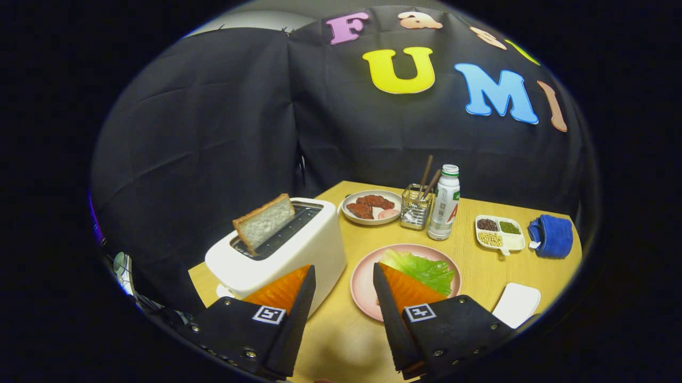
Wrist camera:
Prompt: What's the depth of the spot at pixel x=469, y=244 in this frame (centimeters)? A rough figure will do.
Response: About 32cm.

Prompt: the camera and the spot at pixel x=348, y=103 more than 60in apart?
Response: No.

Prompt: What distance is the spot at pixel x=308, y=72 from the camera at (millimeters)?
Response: It's roughly 669mm from the lens.

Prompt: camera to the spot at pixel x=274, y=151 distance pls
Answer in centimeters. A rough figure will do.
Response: I'd say 78cm.

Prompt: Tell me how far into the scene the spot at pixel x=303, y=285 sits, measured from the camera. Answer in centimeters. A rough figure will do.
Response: About 10cm from the camera.

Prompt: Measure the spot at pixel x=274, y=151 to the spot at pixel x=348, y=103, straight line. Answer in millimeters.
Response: Close to 445mm.

